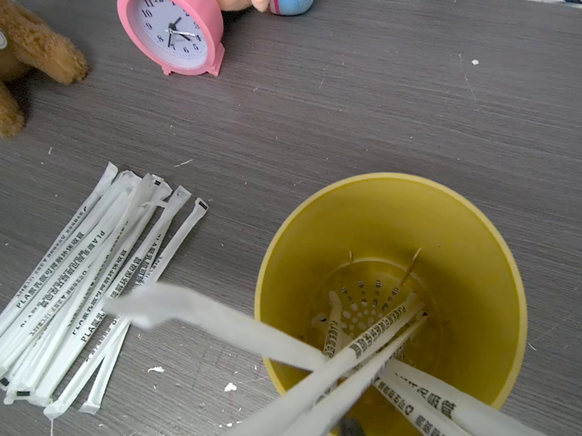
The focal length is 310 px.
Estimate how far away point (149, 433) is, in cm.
27.7
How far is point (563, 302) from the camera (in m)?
0.268
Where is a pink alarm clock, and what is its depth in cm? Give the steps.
Pixel: (168, 8)
Edge pixels: (123, 26), (222, 26)
Apparent span = 222 - 123 = 99 px
Actual span ~ 10.8 cm
Depth = focal length * actual span / apparent span = 310 * 10.8 / 99 = 33.8 cm
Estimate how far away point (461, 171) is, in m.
0.317
